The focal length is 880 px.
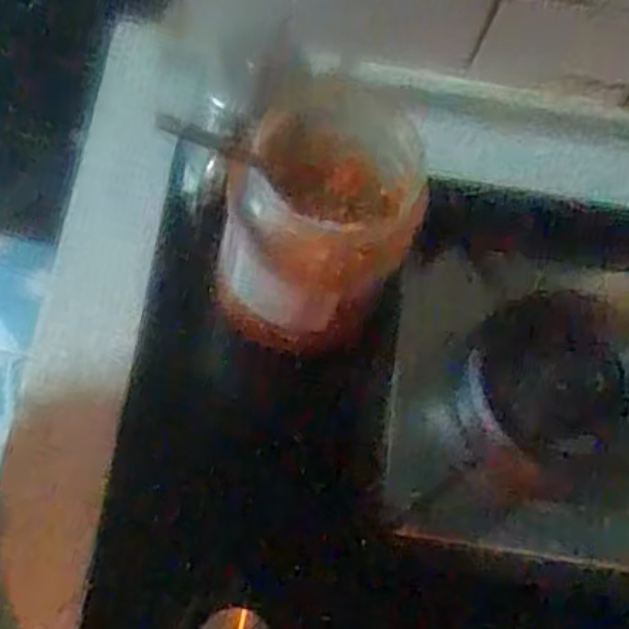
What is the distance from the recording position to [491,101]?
65.8 cm

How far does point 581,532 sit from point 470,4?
1.136 ft

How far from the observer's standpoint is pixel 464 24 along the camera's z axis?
0.631 m

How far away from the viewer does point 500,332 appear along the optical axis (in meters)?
0.559

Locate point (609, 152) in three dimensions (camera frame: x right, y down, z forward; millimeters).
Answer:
(214, -118, 677)

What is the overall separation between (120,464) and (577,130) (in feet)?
1.331

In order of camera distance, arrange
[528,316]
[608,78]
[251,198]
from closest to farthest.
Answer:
1. [251,198]
2. [528,316]
3. [608,78]

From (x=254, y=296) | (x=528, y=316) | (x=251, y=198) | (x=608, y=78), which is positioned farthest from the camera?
(x=608, y=78)

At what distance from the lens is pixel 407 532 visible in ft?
1.749

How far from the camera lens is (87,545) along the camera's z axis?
20.68 inches

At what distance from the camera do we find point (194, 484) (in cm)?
53.9

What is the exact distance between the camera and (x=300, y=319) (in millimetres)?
507

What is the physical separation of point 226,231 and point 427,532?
0.216 m

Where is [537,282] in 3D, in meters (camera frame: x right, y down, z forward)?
(0.139, -0.020, 0.579)

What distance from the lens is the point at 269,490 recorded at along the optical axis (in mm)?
541

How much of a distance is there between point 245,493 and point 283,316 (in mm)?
116

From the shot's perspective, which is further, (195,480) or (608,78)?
(608,78)

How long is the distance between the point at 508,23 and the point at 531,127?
81mm

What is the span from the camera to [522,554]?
1.760 ft

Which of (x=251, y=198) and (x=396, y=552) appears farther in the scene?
(x=396, y=552)

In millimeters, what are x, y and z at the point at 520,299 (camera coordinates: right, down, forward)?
(126, -9, 571)

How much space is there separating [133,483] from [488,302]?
24.8 centimetres
